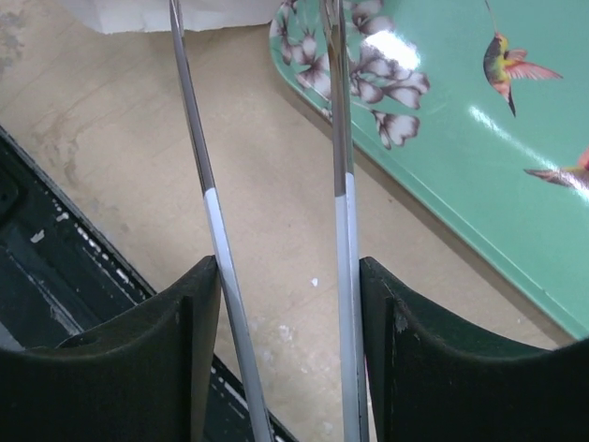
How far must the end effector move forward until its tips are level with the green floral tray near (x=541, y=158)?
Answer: 12.3 centimeters
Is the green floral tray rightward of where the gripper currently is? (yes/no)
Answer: Yes
